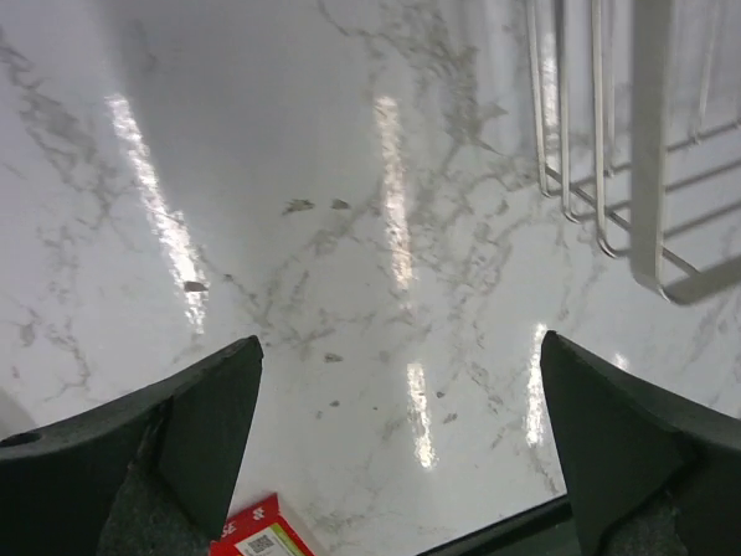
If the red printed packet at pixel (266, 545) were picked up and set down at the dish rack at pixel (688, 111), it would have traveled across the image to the right.
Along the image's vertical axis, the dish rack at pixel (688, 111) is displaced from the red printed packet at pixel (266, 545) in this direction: up.
